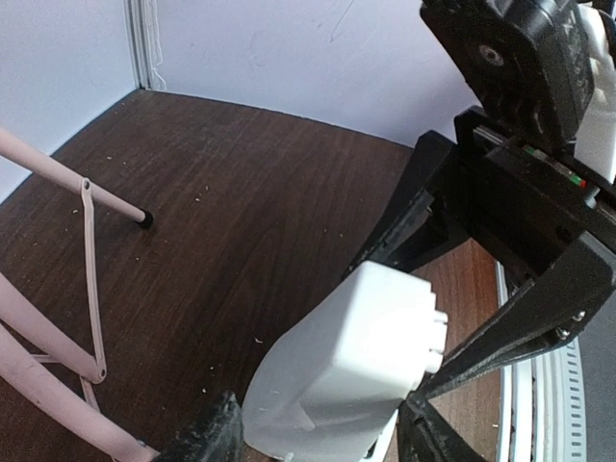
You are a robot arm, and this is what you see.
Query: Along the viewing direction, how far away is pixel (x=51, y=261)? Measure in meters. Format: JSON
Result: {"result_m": 0.293}
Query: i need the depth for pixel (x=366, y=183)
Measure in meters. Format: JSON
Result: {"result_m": 0.440}
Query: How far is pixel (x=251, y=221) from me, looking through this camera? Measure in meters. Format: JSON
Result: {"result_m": 0.369}
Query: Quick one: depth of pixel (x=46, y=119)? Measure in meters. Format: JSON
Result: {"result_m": 0.394}
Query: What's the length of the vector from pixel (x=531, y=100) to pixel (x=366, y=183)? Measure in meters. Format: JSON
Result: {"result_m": 0.378}
